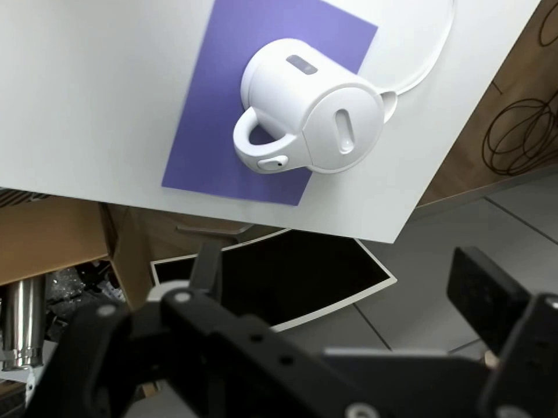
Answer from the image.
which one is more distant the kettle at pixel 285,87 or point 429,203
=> Point 429,203.
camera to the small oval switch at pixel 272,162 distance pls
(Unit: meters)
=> 0.508 meters.
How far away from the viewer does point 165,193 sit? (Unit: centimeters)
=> 66.3 centimeters.
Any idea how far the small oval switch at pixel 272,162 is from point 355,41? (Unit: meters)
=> 0.280 meters.
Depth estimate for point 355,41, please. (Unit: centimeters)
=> 65.9 centimeters.
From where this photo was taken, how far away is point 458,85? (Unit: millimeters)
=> 792 millimeters.
